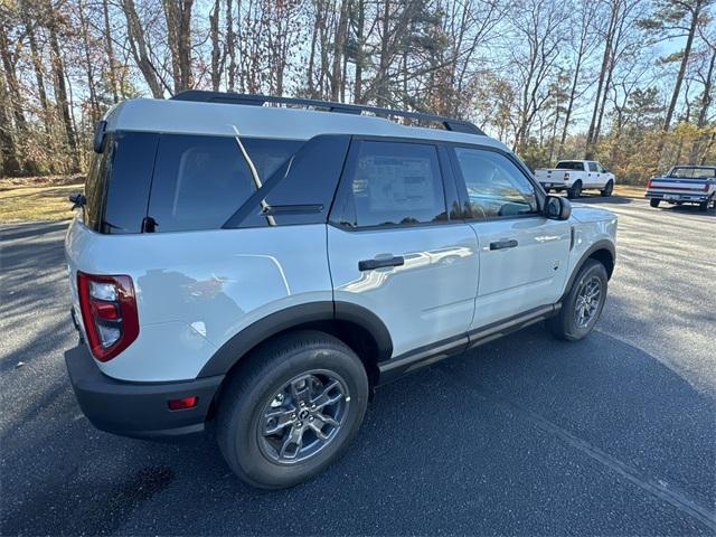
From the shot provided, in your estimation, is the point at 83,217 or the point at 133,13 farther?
the point at 133,13

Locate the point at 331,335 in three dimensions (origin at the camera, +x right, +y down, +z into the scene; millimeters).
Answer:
(-150, 380, 2150)

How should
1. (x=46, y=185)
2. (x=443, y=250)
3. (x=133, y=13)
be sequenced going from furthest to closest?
(x=46, y=185) → (x=133, y=13) → (x=443, y=250)

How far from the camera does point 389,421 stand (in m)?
2.56

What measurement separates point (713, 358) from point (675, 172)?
17.8 meters

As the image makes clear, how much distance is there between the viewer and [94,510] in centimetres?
183

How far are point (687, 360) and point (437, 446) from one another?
273cm

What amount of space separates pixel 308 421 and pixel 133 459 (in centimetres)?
105

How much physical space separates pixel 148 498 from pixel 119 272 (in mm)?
1241

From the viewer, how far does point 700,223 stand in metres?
12.2

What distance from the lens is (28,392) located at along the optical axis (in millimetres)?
2713

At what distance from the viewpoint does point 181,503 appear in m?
1.90

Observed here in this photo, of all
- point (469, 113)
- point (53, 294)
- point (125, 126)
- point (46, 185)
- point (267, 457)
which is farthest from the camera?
point (469, 113)

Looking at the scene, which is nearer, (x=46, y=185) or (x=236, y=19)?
(x=236, y=19)

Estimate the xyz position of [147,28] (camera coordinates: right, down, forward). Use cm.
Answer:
(-630, -716, 1125)

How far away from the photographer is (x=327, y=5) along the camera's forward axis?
12.5 m

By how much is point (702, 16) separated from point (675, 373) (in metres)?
35.5

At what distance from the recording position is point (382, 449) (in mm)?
2312

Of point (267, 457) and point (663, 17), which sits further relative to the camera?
point (663, 17)

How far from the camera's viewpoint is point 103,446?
224cm

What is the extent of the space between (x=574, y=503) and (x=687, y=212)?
18.5 m

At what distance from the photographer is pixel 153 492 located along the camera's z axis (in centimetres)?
195

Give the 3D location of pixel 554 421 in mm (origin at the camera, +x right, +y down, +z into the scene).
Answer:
(1342, 1044, 2576)
